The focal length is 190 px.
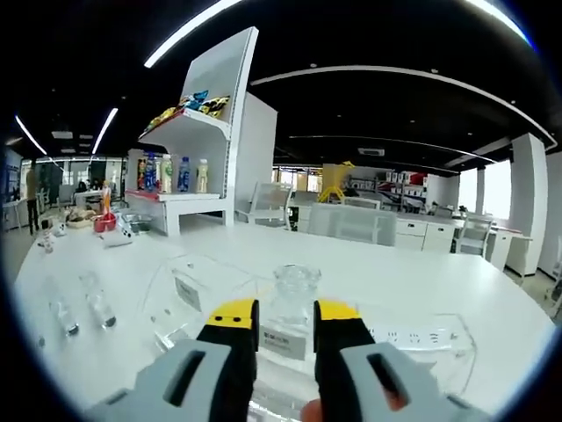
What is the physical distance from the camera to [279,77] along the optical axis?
2.354 metres

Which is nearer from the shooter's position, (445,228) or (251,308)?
(251,308)

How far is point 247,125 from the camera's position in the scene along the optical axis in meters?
2.769

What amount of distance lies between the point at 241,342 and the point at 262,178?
131.62 inches

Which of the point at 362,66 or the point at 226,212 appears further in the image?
the point at 362,66

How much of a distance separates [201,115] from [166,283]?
2.309 feet

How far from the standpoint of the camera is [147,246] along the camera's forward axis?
508 mm

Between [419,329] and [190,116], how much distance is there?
3.290 feet

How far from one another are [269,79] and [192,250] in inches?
115.52

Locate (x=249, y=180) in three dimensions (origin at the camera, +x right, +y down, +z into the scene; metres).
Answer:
(-0.644, -0.517, 3.003)

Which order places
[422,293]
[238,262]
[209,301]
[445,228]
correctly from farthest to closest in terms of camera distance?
[445,228] > [238,262] > [422,293] > [209,301]

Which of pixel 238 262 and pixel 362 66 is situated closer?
pixel 238 262

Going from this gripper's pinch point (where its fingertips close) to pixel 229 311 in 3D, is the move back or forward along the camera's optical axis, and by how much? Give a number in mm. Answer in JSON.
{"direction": "back", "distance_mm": 42}

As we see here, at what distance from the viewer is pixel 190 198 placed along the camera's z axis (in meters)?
0.721

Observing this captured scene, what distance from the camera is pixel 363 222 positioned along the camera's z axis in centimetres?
87.5

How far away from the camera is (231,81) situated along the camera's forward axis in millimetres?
849

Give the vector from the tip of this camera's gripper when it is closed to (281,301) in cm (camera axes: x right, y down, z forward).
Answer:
(-1.7, 2.1, 1.8)

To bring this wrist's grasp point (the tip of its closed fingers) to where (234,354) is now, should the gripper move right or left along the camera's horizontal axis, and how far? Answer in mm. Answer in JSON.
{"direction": "left", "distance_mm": 32}

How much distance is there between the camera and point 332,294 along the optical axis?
1.218ft

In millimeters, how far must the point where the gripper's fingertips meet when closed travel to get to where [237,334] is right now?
69

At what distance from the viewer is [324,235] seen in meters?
0.934

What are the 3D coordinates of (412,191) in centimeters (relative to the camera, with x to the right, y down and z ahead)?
(414.0, -69.1, 519.6)

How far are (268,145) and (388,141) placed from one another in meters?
3.185

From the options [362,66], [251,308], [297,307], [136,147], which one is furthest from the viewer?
[136,147]

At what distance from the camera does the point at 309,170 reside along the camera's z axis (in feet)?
18.037

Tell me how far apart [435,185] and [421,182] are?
56.3cm

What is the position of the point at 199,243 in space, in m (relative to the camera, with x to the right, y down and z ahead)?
(-0.332, 0.120, 0.630)
